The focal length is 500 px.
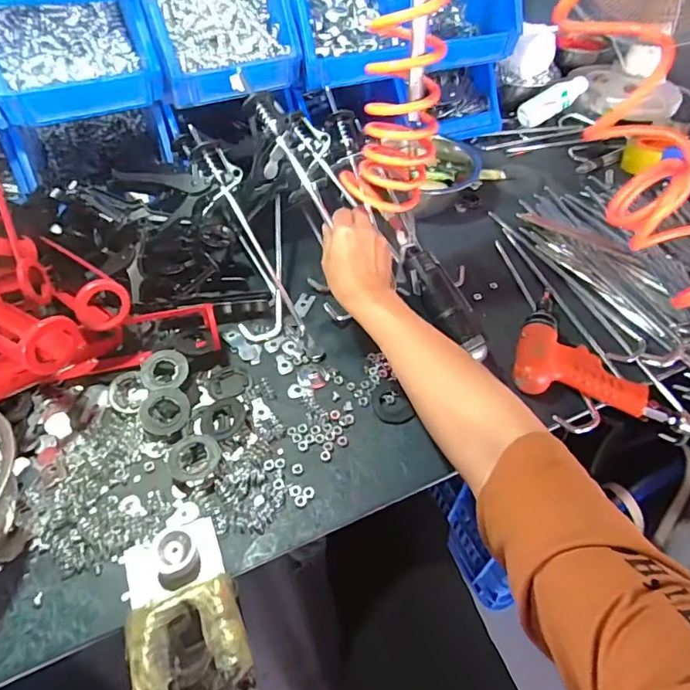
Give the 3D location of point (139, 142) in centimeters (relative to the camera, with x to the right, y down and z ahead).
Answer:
(-34.6, -34.5, 81.7)

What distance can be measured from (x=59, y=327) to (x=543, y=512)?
42.6 cm

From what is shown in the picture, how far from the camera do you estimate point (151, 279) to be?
0.624 meters

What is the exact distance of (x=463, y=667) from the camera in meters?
0.555

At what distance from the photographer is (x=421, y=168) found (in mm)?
525

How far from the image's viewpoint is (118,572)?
44.1 centimetres

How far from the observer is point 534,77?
3.327 feet

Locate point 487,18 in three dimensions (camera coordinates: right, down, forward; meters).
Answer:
(0.268, -0.619, 0.887)

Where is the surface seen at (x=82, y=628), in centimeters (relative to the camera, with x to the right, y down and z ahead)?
(-20.7, 22.0, 41.7)

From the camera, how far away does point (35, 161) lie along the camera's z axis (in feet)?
2.367

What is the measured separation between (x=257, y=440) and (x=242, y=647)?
0.595ft

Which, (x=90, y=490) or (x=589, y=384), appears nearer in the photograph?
(x=90, y=490)

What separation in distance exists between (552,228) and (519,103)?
1.501ft

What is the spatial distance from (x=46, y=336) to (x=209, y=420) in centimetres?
17.0

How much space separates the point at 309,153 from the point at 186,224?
0.192 metres

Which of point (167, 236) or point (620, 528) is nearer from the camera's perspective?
point (620, 528)

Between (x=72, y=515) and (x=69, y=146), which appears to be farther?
(x=69, y=146)

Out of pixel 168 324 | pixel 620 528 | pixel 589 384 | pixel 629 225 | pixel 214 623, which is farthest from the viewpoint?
pixel 168 324

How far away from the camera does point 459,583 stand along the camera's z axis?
590 mm

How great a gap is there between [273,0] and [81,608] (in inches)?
30.69

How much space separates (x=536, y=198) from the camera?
2.739ft

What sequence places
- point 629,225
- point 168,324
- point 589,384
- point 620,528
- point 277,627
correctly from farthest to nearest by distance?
point 277,627 > point 168,324 > point 589,384 > point 629,225 > point 620,528

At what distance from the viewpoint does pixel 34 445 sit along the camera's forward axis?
20.08 inches
